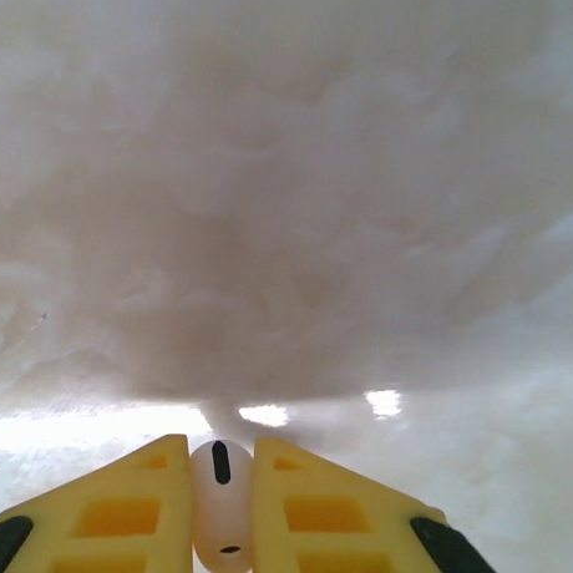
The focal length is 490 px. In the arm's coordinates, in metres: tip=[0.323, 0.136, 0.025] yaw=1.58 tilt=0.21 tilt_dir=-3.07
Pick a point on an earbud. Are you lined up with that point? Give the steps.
Earbud: pixel (221, 513)
Going straight down, the gripper lands at: (224, 449)
Offset right in the image ≈ -0.001 m
Offset up in the image ≈ -0.004 m
Image right, in the arm's axes = (cos(yaw), sin(yaw)) = (cos(1.58), sin(1.58)) = (-0.009, 1.000)
Image up, in the arm's axes = (-sin(yaw), cos(yaw)) = (-1.000, -0.009)
Move = offset right · image right + offset up · image up = -0.001 · (-0.009, 1.000) + (-0.004) · (-1.000, -0.009) = (0.004, -0.001) m
Target = tip + move = (0.323, 0.136) + (0.004, -0.001) = (0.327, 0.135) m
Length of the move = √(0.004² + (-0.001)²) = 0.004 m
Lined up (within 0.02 m)? 0.004 < 0.02, so yes
